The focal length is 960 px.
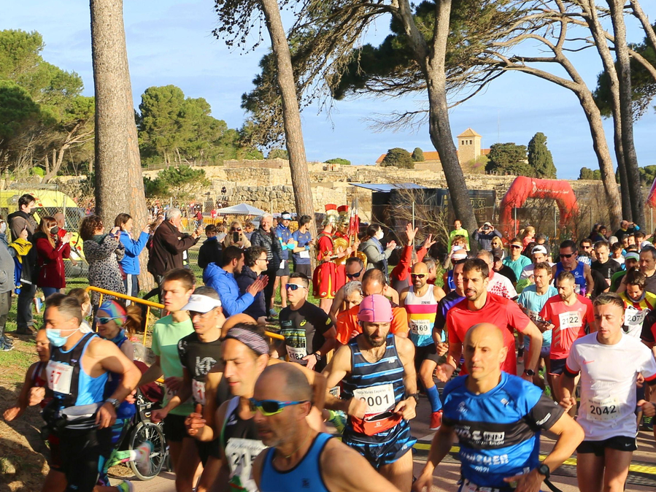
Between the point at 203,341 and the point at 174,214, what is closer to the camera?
the point at 203,341

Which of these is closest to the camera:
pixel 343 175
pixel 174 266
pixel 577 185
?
pixel 174 266

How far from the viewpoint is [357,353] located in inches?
243

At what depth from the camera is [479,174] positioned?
213 ft

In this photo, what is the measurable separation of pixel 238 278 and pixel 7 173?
1152 inches

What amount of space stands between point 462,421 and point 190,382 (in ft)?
6.54

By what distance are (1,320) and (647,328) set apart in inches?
288

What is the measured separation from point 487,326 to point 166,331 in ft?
7.79

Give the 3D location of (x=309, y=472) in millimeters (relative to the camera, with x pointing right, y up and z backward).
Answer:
(-69, -832, -3473)

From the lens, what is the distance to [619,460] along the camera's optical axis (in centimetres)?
653

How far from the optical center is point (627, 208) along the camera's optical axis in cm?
2994

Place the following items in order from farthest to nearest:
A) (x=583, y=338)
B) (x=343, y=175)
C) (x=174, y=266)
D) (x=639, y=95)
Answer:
(x=343, y=175) > (x=639, y=95) > (x=174, y=266) > (x=583, y=338)

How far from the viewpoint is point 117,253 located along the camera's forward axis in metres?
11.8

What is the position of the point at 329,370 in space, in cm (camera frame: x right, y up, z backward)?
(0, -82, -633)

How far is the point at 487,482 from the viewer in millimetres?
4744

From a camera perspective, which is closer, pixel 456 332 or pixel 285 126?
pixel 456 332

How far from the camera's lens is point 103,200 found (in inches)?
545

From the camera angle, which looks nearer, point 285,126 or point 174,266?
point 174,266

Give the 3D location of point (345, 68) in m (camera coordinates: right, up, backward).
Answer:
(0.40, 4.95, -28.04)

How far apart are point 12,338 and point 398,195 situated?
24476 millimetres

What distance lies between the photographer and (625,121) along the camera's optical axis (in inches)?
1150

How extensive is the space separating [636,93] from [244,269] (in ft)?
104

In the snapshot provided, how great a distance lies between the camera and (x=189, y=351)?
610 centimetres
